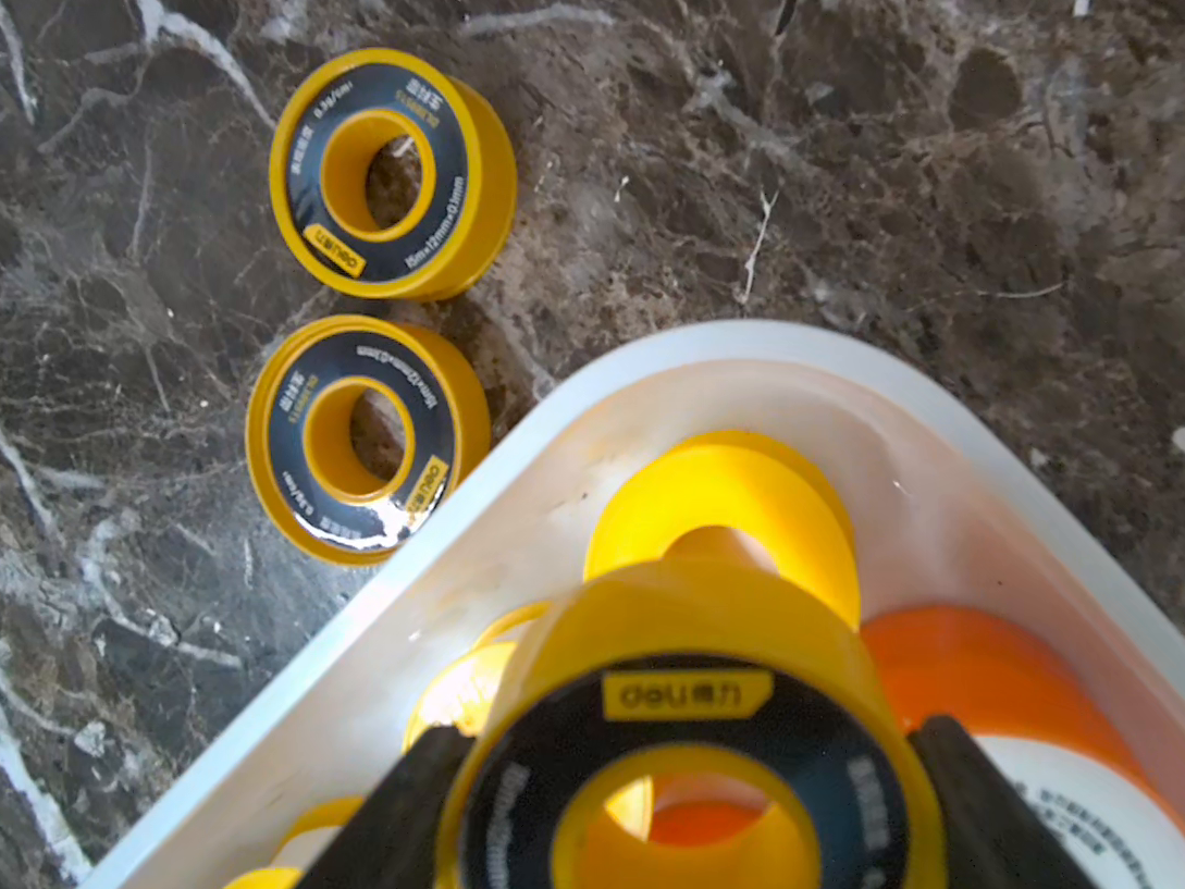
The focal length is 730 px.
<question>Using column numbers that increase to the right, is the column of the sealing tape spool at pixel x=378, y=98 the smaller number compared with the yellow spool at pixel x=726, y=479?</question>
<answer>yes</answer>
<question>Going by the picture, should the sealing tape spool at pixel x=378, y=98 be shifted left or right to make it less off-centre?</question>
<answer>right</answer>
